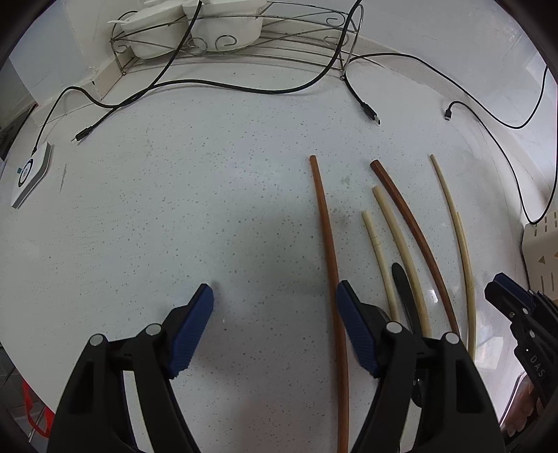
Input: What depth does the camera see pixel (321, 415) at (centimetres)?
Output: It's 11 cm away.
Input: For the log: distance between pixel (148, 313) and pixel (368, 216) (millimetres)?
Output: About 174 mm apart.
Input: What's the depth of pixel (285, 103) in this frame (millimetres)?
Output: The camera is 178 mm from pixel (285, 103).
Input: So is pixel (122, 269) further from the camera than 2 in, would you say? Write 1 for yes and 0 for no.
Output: 1
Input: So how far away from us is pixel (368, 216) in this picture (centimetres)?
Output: Approximately 15 cm.
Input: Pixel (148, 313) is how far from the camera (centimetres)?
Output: That's 12 cm.
